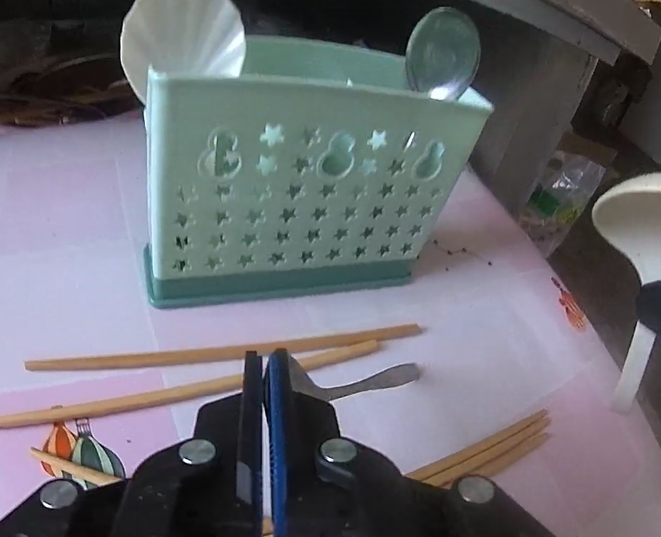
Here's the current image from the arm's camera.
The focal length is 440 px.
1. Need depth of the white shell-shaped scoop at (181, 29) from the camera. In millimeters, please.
The white shell-shaped scoop at (181, 29) sits about 192 millimeters away.
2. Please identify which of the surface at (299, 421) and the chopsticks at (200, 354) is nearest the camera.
That would be the surface at (299, 421).
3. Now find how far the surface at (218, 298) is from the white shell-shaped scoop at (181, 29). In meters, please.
Somewhere around 0.155 meters.
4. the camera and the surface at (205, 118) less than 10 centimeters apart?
No
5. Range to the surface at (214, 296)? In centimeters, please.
I'd estimate 25.4 centimeters.
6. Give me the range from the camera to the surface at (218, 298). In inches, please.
Somewhere near 10.0 inches.
